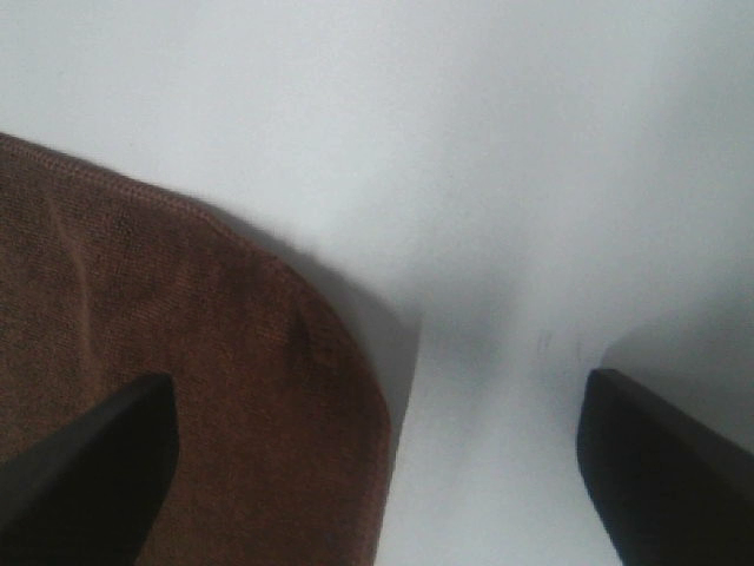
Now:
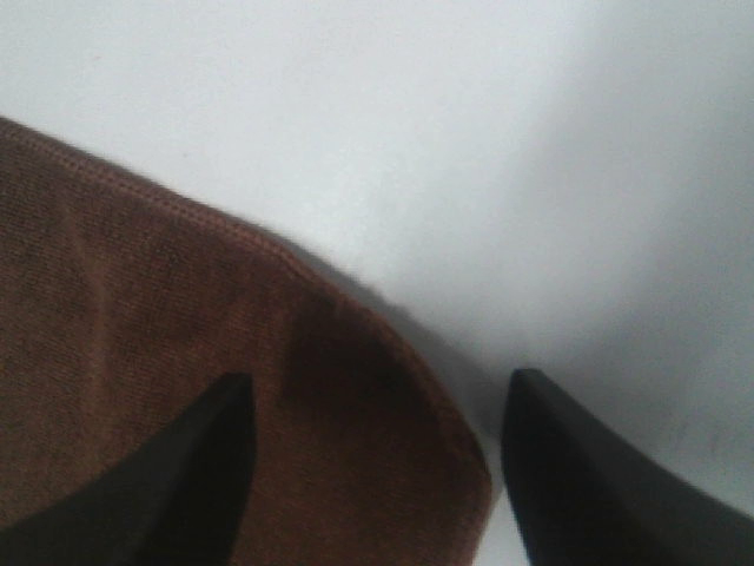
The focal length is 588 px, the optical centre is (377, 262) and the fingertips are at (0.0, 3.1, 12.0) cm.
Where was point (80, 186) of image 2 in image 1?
[57, 181]
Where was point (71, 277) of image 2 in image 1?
[61, 258]
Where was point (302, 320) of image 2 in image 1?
[231, 273]
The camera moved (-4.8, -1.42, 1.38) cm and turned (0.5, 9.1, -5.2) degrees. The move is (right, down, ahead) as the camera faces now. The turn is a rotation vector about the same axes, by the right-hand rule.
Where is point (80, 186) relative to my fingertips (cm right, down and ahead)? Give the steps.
In image 1: (57, 181)
Lens distortion: small
Corrected for the turn = (57, 181) rotated by (-0.5, -9.1, 5.2) degrees = (-66, 142)
Shift in x = -66 - 80 = -146 px
Pixels from centre = -66 - 377 = -443 px
Depth = (focal length * move right - pixels from centre * move ahead) / shift = (588 * (-4.8) - (-443) * 1.38) / (-146) = (-2822.4 - (-611.34)) / (-146) = -2211.06 / (-146) = 15.1 cm
Right of the camera = (x - centre x) * depth / focal length = (80 - 377) * 15.1 / 588 = -7.6 cm
Down from the camera = (y - centre y) * depth / focal length = (186 - 262) * 15.1 / 588 = -2.0 cm
Offset = (right, down, depth) - fingertips = (-7.6, -2.0, 15.1) - (0.0, 3.1, 12.0) = (-7.6, -5.1, 3.1) cm
If I closed now, would that point be between the fingertips? no
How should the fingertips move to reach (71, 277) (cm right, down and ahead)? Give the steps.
In image 1: (61, 258)
Lens distortion: small
Corrected for the turn = (61, 258) rotated by (-0.5, -9.1, 5.2) degrees = (-70, 227)
Shift in x = -70 - 71 = -141 px
Pixels from centre = -70 - 377 = -447 px
Depth = (focal length * move right - pixels from centre * move ahead) / shift = (588 * (-4.8) - (-447) * 1.38) / (-141) = (-2822.4 - (-616.86)) / (-141) = -2205.54 / (-141) = 15.6 cm
Right of the camera = (x - centre x) * depth / focal length = (71 - 377) * 15.6 / 588 = -8.1 cm
Down from the camera = (y - centre y) * depth / focal length = (277 - 262) * 15.6 / 588 = 0.4 cm
Offset = (right, down, depth) - fingertips = (-8.1, 0.4, 15.6) - (0.0, 3.1, 12.0) = (-8.1, -2.7, 3.6) cm
If I closed now, would that point be between the fingertips? no
